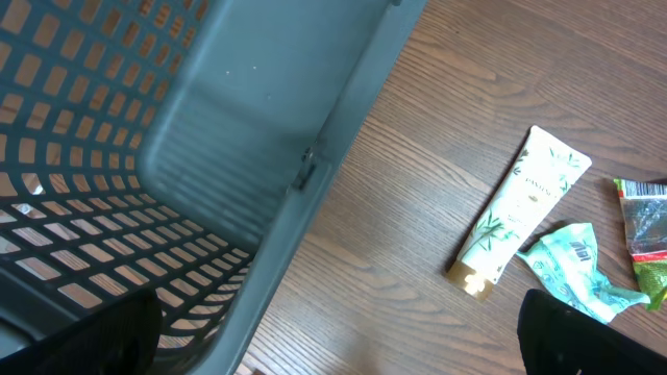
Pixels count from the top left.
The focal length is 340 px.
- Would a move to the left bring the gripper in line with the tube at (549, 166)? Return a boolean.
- False
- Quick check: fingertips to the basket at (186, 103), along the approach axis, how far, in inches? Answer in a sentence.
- The remaining forward travel before the fingers are even with the basket at (186, 103) is 15.6 inches.
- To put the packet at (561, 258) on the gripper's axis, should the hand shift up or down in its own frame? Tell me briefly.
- The gripper should go down.
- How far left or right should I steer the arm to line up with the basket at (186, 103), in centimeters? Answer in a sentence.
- The TCP must translate sideways to align with the basket at (186, 103), by 20.6 centimeters to the left.
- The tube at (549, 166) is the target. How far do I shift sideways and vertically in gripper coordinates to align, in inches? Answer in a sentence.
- Move the gripper 9.8 inches to the right and 3.0 inches down.
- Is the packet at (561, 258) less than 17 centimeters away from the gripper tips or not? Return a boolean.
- False
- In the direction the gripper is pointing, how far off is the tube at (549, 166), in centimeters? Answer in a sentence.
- Measured along the approach axis, the fingertips are short of the tube at (549, 166) by 29.2 centimeters.
